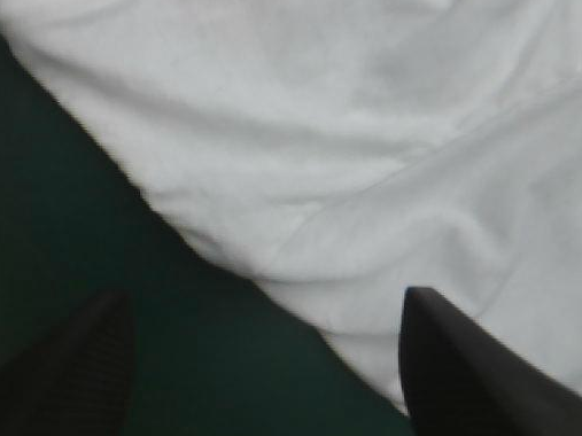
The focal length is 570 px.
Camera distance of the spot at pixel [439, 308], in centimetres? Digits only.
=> 11
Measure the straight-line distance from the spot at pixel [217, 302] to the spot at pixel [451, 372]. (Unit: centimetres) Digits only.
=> 11
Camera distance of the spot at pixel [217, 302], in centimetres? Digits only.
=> 20
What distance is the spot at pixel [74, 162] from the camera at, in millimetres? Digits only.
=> 182
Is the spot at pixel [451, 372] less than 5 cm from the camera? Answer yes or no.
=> no
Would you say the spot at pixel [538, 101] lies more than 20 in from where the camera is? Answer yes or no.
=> no
